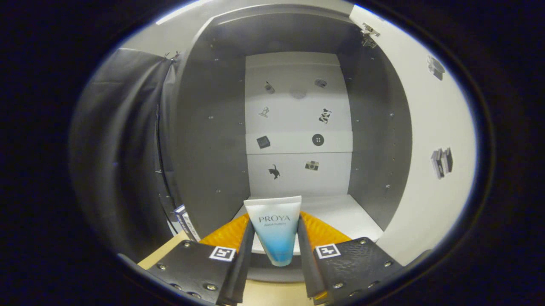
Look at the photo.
Question: In the actual world, the white floor panel seen at column 340, row 214 is how far from the open cabinet seen at column 213, row 140 (cm)? Leave out the unit.
Answer: 35.9

Question: At what distance from the camera does the open cabinet seen at column 213, row 140 appear (cm)? Leave out the unit.
Answer: 25.6

Question: Please report the distance between the lens and the white floor panel seen at column 340, row 214. (Unit: cm) Leave out the unit.
Answer: 30.2

Question: Work out which of the point at column 324, row 249 and the point at column 292, row 55 is closer to the camera.
Answer: point at column 324, row 249

